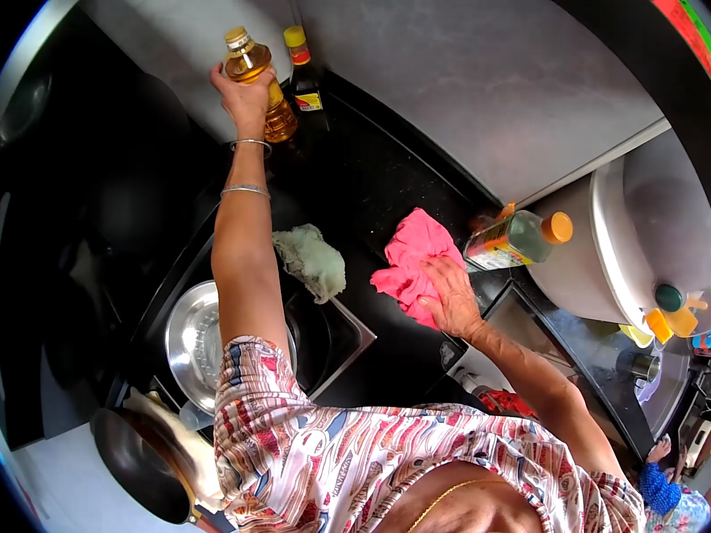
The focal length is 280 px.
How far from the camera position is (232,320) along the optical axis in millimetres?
234

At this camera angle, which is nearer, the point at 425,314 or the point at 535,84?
the point at 535,84

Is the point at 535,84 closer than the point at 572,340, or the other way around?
the point at 535,84

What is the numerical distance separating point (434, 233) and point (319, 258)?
19.3cm

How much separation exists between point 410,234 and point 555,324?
0.355 m

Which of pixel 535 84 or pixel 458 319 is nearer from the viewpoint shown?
pixel 535 84

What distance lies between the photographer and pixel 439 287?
40.8 centimetres

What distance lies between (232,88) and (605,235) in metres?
0.504

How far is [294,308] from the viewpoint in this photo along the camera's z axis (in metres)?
0.479

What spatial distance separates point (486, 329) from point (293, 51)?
55.4 cm

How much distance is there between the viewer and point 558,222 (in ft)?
0.708

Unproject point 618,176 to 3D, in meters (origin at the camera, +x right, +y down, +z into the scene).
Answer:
(0.300, -0.106, 0.190)

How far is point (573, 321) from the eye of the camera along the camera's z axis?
0.429 meters

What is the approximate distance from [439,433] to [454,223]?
36.4cm

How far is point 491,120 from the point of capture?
27.8cm

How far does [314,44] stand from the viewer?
385 millimetres

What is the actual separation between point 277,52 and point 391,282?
0.495 meters

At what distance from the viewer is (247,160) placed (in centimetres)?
30.3

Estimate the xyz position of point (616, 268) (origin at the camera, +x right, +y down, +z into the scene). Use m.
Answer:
(0.287, 0.003, 0.199)

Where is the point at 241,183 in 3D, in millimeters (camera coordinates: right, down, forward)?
(-137, -98, 295)

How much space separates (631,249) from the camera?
0.627 feet
